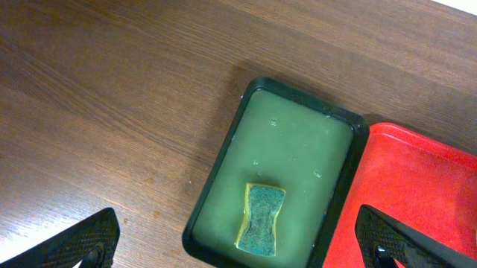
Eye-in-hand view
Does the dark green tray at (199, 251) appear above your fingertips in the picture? No.
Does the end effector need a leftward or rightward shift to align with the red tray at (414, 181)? My answer: right.
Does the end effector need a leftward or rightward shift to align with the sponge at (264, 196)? My answer: right.
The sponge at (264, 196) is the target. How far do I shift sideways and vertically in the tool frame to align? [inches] To line the gripper up with the sponge at (264, 196) in its own frame, it should move 1.4 inches right and 6.1 inches down.
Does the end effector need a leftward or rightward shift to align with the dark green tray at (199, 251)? My answer: left.
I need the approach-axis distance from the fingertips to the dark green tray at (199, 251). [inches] Still 6.3 inches.
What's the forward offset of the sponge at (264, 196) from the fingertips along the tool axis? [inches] Looks like 7.7 inches.
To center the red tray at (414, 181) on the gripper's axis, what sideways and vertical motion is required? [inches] The gripper should go 10.8 inches right and 6.2 inches down.
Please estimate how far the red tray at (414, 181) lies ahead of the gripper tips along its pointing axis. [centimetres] 23.2 centimetres more.
